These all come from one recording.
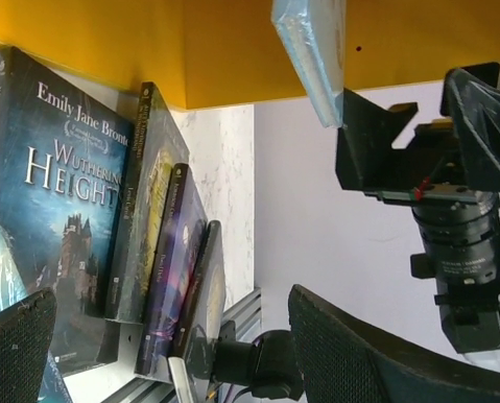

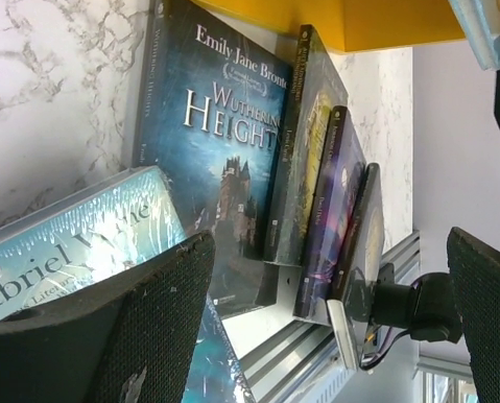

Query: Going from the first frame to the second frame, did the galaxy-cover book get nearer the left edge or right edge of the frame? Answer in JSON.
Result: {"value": "right edge"}
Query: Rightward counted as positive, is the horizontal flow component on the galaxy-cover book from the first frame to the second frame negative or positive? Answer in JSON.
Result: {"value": "positive"}
